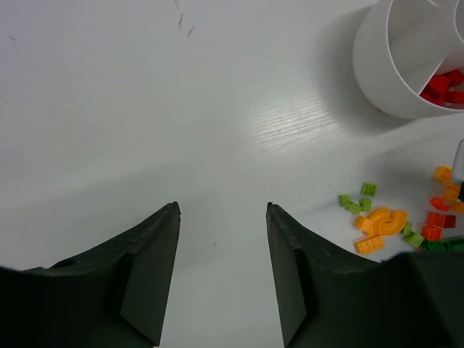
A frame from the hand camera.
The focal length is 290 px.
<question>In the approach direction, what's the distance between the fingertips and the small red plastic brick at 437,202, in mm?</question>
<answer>About 120 millimetres.</answer>
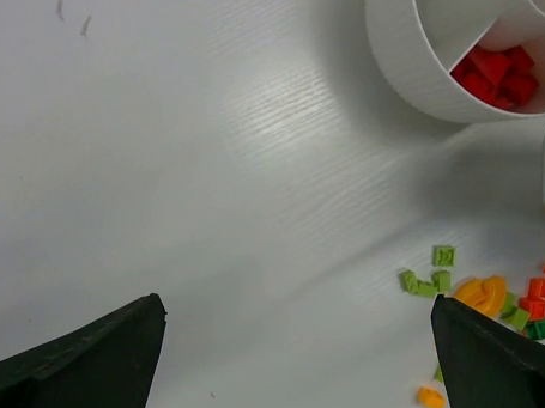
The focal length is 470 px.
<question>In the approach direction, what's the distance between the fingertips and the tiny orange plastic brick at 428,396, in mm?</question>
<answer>About 70 millimetres.</answer>
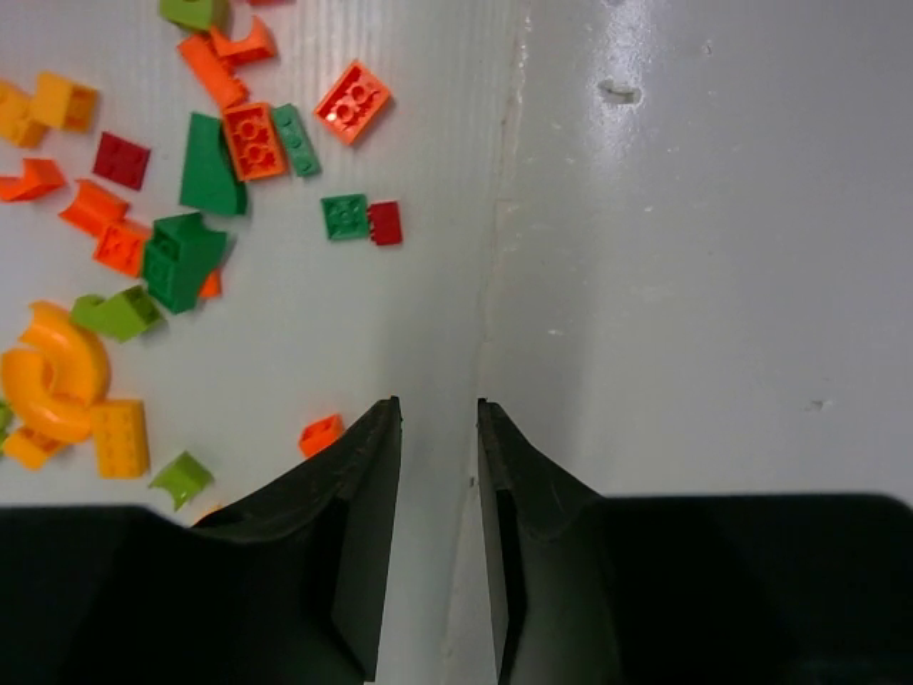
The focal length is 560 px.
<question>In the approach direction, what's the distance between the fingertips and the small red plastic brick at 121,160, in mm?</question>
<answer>About 97 millimetres.</answer>
